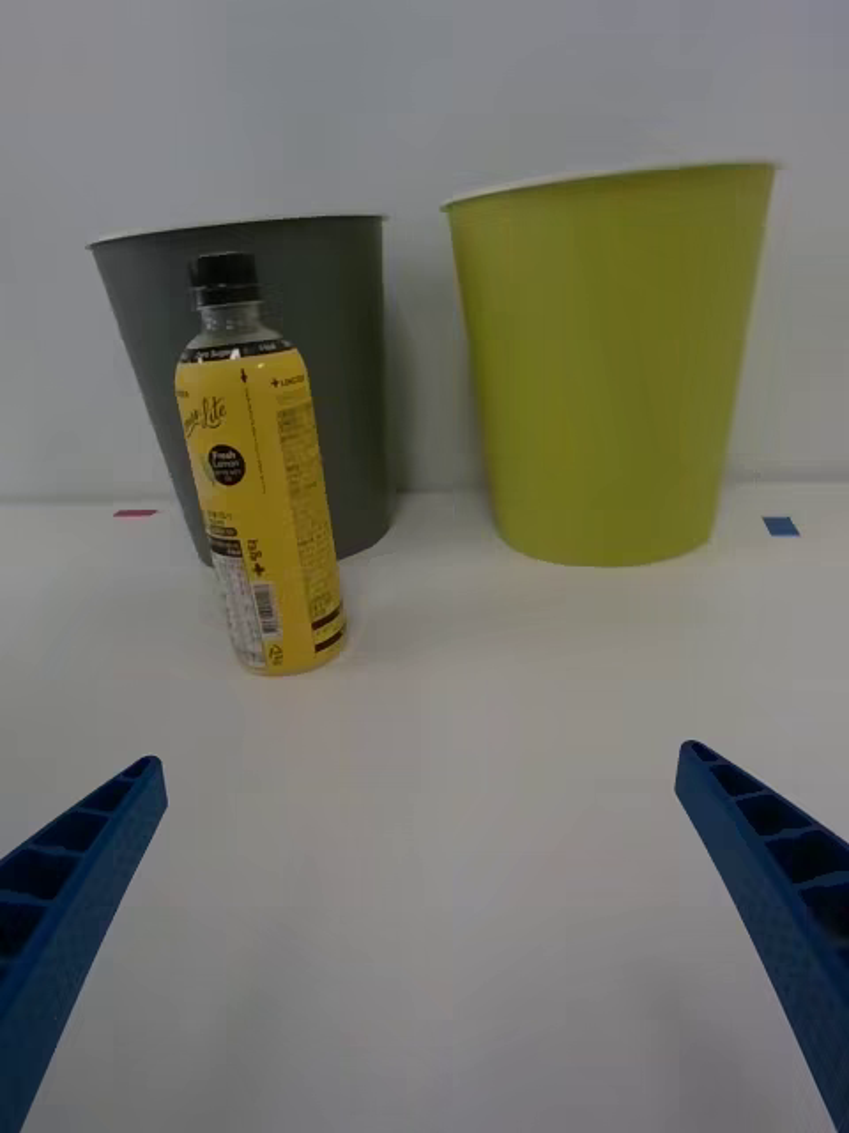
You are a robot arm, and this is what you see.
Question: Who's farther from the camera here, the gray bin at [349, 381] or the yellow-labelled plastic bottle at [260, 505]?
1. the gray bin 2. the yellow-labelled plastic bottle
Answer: 1.

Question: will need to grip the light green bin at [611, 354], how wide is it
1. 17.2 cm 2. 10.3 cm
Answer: 1.

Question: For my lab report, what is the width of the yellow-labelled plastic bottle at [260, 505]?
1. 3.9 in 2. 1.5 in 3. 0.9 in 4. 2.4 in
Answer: 4.

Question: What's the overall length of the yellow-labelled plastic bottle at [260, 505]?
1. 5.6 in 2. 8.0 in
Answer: 2.

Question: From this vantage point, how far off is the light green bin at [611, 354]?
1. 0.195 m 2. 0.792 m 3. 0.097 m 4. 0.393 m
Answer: 4.

